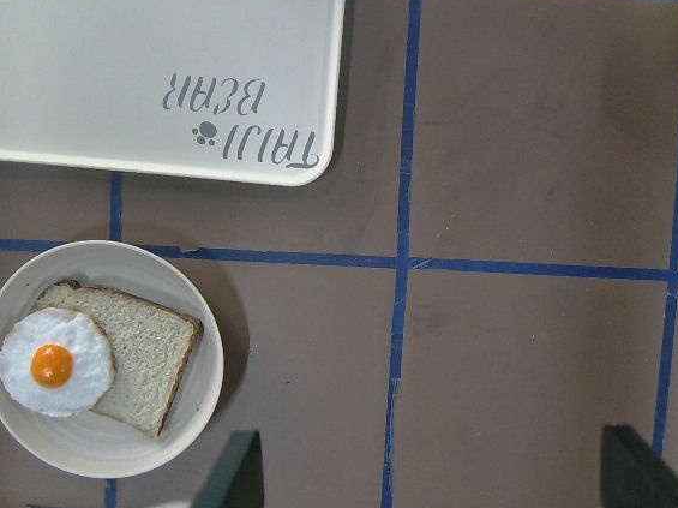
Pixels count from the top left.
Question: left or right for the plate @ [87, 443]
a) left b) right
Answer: a

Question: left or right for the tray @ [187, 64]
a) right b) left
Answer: b

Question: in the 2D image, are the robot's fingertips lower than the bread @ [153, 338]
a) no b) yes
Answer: b

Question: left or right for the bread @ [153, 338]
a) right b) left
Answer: b

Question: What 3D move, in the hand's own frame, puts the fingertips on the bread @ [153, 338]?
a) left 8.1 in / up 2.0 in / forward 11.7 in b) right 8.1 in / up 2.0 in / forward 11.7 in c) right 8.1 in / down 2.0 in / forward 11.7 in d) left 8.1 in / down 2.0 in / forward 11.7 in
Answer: d

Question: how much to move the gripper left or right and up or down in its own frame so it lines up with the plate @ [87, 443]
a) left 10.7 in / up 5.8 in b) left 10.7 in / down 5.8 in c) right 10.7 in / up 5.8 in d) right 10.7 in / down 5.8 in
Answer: b

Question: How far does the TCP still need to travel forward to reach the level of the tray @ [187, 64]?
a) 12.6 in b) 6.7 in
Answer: a

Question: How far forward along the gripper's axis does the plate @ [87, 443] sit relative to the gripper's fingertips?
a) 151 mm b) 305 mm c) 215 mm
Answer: b

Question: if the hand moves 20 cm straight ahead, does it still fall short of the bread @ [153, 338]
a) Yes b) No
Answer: a

